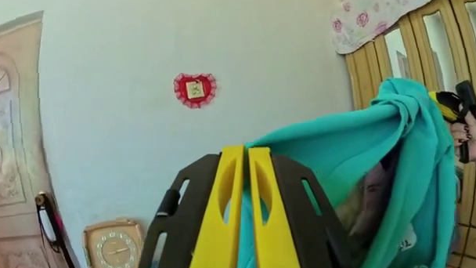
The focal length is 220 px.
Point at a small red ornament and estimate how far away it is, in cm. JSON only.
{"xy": [192, 92], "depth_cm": 140.6}
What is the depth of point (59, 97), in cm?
106.9
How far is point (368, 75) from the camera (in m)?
1.741
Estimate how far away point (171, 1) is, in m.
1.265
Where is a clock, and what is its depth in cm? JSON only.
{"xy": [112, 248], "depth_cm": 118.3}
